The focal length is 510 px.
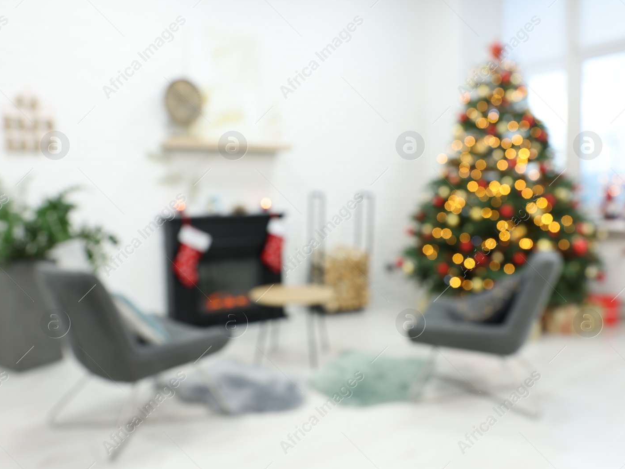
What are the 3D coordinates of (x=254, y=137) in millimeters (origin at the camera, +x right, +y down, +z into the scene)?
(-520, -873, 4644)

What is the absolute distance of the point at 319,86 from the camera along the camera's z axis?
199 inches

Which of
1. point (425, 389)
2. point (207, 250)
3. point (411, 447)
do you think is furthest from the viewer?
point (207, 250)

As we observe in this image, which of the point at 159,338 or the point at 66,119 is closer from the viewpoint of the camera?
the point at 159,338

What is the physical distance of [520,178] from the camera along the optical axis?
424 centimetres

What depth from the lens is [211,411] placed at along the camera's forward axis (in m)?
2.81

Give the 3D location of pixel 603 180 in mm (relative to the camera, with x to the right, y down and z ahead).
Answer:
(2791, -518, 4895)

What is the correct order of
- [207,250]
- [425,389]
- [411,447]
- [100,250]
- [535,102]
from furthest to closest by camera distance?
[535,102], [207,250], [100,250], [425,389], [411,447]

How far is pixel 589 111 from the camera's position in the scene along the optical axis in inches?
194

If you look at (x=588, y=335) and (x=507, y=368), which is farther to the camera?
(x=588, y=335)

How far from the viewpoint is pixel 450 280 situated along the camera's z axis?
4.29m

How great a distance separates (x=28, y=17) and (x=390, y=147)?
3495 millimetres

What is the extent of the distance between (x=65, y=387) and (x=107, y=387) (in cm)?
25

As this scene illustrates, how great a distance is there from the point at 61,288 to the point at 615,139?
4.79m

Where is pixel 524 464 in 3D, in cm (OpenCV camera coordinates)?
(93, 100, 223)

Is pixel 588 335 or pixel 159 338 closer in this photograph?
pixel 159 338

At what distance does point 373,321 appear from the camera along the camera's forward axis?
4.70 m

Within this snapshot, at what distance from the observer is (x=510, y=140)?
4.32m

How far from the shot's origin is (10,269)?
3410 millimetres

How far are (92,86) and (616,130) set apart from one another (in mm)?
4587

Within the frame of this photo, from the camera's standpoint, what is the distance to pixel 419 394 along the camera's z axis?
3.00 m

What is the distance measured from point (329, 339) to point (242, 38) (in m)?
2.72

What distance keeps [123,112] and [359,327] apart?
2640 millimetres
